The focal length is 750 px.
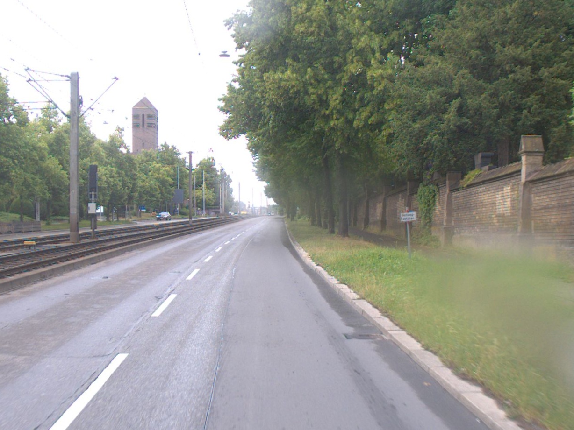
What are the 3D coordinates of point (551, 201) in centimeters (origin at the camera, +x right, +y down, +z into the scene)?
(621, -29, 1800)

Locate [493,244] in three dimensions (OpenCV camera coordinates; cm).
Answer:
(612, 84, 2265)

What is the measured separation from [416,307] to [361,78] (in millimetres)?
23493

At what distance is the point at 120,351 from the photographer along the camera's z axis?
8.35 metres

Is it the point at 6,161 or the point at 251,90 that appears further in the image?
the point at 6,161

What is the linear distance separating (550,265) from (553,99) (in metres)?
12.5

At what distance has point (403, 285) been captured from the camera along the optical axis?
12.8m

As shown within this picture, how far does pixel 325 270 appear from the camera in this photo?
18607 millimetres

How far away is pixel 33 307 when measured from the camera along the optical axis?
11777 millimetres

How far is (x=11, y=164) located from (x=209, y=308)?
45.4 m

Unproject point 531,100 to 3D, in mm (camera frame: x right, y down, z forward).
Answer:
(8246, -3701, 25798)

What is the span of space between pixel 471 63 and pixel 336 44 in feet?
26.6

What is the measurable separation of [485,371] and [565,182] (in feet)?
38.2

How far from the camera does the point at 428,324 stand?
8.89 metres

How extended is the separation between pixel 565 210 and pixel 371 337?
30.9 feet

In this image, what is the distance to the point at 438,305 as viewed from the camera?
10.0m

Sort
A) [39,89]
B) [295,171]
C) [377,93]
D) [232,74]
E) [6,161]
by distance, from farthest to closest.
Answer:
1. [295,171]
2. [6,161]
3. [232,74]
4. [39,89]
5. [377,93]

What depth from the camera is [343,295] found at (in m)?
14.0

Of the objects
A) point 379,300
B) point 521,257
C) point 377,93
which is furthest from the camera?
point 377,93

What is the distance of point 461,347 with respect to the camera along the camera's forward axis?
744 cm

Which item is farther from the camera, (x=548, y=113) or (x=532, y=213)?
(x=548, y=113)

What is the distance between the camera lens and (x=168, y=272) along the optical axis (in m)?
18.6

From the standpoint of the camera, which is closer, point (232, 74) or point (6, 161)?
point (232, 74)
